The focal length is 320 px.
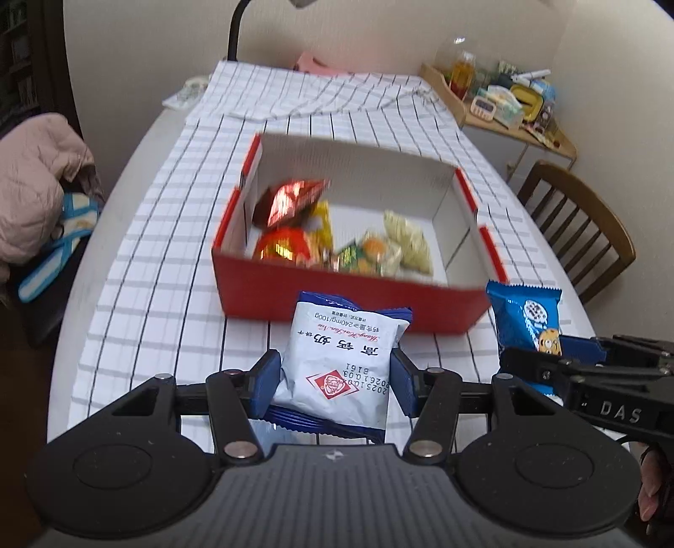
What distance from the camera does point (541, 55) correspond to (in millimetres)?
818

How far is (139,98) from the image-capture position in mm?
794

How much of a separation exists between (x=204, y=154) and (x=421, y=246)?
0.40m

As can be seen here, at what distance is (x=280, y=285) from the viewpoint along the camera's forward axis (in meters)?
0.27

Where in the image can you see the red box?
(337,291)

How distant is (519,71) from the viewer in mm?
885

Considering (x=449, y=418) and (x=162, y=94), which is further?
(x=162, y=94)

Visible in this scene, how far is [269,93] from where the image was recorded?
27.14 inches

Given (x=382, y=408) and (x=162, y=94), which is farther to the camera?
(x=162, y=94)

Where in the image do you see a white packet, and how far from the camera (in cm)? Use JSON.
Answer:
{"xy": [337, 371], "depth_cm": 14.1}

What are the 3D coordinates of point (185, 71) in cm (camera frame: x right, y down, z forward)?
(-48.0, -67.4, 77.2)

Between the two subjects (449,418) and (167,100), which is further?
(167,100)

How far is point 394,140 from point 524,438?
68.0 centimetres

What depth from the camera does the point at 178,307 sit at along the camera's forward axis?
32.0 centimetres

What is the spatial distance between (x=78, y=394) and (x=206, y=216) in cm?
28.7

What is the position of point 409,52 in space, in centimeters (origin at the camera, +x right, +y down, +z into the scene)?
(25.8, -77.6, 84.9)

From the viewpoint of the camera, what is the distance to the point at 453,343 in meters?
0.35

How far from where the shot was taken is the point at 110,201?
0.40 metres

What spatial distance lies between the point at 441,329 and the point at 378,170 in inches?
8.92
